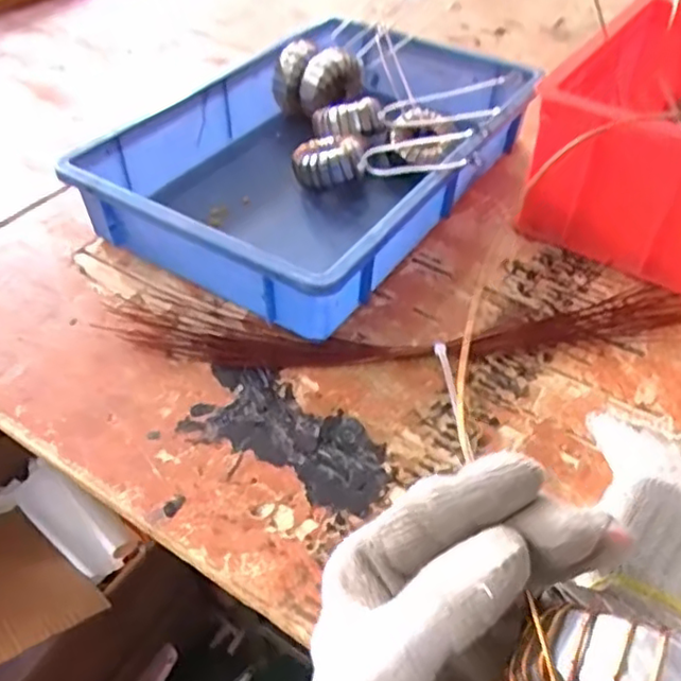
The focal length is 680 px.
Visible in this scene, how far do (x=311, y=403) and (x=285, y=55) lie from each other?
1.361 feet

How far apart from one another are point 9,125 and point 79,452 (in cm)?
49.9

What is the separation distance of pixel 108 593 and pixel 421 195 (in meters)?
0.63

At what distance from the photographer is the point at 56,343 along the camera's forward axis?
1.822 ft

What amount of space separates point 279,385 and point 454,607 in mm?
307

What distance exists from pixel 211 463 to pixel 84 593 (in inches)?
19.90

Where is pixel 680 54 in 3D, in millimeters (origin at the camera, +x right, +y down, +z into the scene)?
(352, -296, 703)

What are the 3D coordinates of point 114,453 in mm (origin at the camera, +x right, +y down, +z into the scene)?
(-159, 79, 476)

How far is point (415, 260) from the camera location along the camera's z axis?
0.62 metres

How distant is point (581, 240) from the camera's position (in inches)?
24.44

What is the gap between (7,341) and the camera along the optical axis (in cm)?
54.9

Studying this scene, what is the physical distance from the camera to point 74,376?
526 millimetres

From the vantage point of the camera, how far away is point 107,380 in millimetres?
523

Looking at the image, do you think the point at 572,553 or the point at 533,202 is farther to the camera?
the point at 533,202

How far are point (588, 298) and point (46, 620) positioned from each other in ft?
2.26

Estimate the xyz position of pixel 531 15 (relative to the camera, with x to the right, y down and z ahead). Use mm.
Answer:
(286, -485, 1012)

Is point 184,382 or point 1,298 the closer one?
point 184,382

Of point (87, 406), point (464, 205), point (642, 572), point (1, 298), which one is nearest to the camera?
point (642, 572)

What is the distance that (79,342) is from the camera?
1.819ft

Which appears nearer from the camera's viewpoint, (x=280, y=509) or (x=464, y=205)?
(x=280, y=509)

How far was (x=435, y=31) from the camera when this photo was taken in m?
0.94

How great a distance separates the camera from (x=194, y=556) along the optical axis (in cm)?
42.7

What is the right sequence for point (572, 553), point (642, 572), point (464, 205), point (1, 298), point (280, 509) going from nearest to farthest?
point (572, 553) → point (642, 572) → point (280, 509) → point (1, 298) → point (464, 205)
